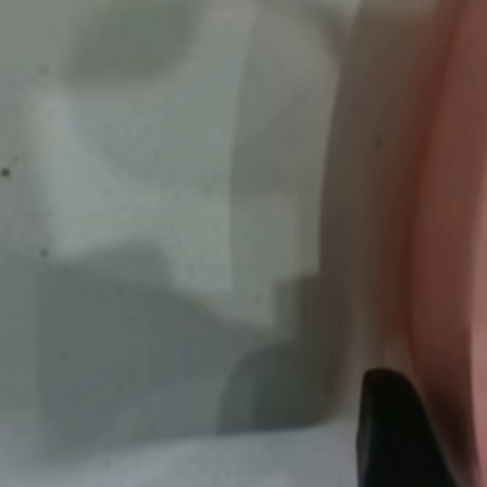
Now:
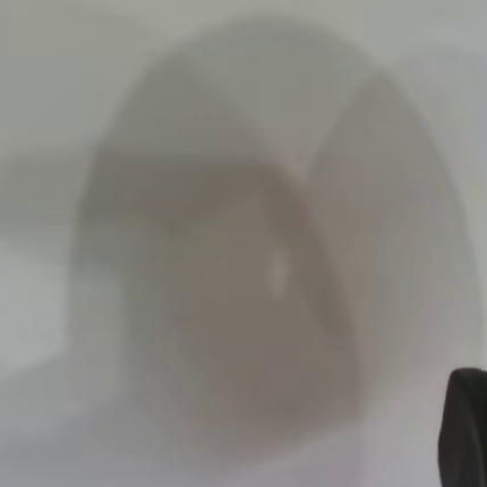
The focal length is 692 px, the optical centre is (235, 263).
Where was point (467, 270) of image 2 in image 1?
out of view
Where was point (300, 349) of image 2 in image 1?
out of view
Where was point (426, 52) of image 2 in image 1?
out of view
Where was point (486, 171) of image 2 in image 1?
out of view
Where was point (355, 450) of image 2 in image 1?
out of view
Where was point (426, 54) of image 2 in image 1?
out of view
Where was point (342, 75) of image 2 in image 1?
out of view
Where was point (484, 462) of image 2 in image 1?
on the gripper
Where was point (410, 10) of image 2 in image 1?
out of view
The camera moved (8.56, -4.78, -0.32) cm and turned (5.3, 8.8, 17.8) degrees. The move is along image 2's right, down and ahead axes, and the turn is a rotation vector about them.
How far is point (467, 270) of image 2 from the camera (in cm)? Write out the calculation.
In image 1: out of view, so can't triangulate
Depth by eye ≈ 29.9 cm
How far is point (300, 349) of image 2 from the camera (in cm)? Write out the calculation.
In image 1: out of view, so can't triangulate
Depth by eye ≈ 22.7 cm
